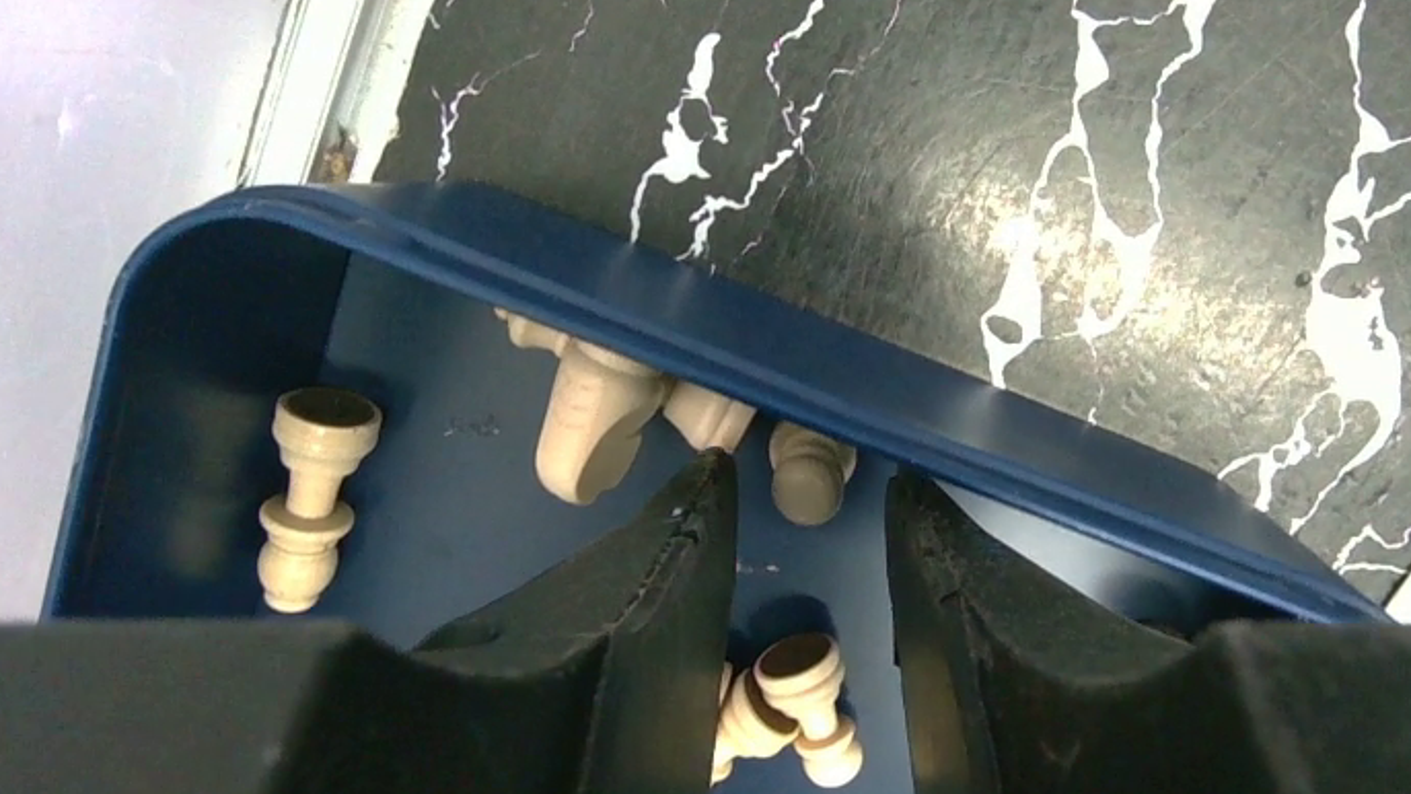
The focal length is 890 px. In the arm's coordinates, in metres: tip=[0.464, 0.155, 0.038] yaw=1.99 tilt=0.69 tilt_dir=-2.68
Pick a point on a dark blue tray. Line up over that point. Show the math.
Dark blue tray: at (301, 286)
Where the gripper would land: (807, 473)
Error right in the image ≈ -0.085 m
Error up in the image ≈ 0.031 m
Image right, in the arm's axes = (cos(yaw), sin(yaw)) = (cos(1.99), sin(1.99)) = (-0.407, 0.913)
Image up, in the arm's axes = (-sin(yaw), cos(yaw)) = (-0.913, -0.407)
Move = error right × image right + error up × image up = -0.085 × (-0.407, 0.913) + 0.031 × (-0.913, -0.407) = (0.006, -0.090) m
Target = tip + move = (0.464, 0.155) + (0.006, -0.090) = (0.470, 0.065) m
Length of the move = √(0.006² + (-0.090)²) = 0.090 m
Already lined up (within 0.02 m)? 0.090 ≥ 0.02, so no
